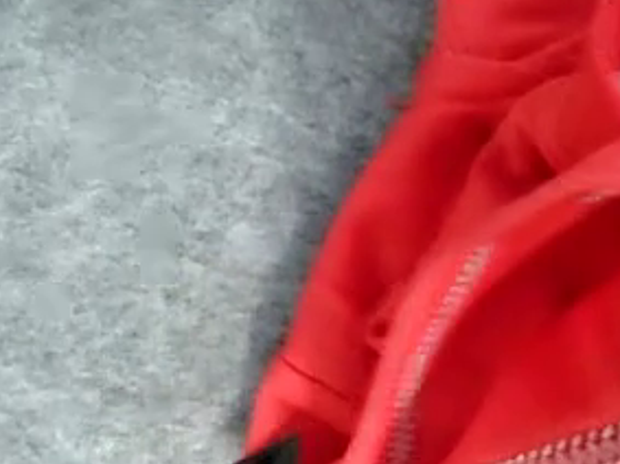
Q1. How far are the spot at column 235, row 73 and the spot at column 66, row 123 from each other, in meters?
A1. 0.030 metres

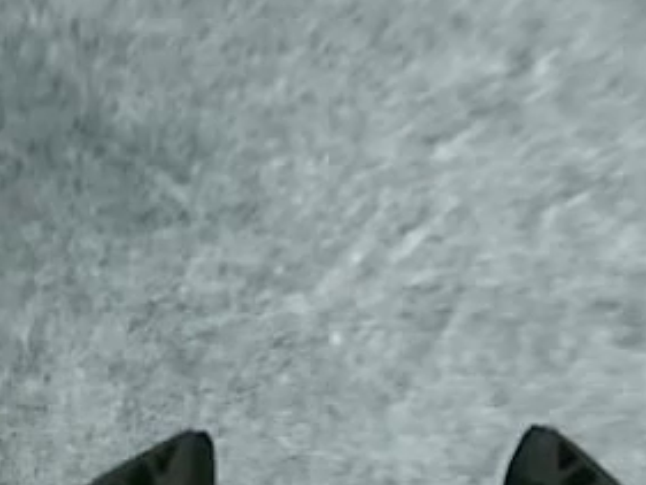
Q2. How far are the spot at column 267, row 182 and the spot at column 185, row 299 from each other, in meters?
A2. 0.028 metres

